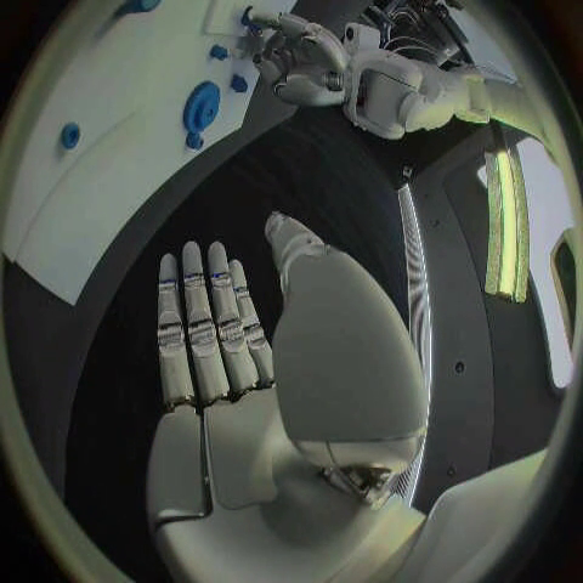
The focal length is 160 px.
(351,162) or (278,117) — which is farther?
(351,162)

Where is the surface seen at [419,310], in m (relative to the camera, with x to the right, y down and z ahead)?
(1.164, 0.135, 1.148)

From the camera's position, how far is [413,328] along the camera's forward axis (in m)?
1.12

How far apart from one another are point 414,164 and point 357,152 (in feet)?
3.49

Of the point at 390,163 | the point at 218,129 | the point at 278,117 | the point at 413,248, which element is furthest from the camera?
the point at 390,163

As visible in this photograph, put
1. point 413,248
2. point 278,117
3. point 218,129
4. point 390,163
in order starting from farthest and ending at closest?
point 390,163, point 413,248, point 278,117, point 218,129

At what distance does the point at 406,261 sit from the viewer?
148.8 cm

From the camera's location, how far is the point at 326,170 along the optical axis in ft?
3.77

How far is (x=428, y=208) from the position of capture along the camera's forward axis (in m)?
1.50

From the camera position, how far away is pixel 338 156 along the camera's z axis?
1372 mm

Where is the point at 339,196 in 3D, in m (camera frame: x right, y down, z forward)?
(0.403, -0.578, 1.129)

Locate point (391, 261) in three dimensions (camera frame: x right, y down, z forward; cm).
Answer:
(95.0, -21.2, 129.1)

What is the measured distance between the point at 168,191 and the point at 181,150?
0.08 m

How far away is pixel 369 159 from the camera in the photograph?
1.90 meters

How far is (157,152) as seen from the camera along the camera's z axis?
13.5cm

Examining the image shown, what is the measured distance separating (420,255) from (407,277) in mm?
270

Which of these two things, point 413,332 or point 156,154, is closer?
point 156,154

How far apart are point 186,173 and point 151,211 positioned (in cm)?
9.1

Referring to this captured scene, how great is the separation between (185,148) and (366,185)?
70.92 inches

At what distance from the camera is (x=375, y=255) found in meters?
1.17

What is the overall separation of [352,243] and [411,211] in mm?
1524

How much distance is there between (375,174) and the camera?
5.945ft

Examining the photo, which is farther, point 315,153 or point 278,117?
point 315,153
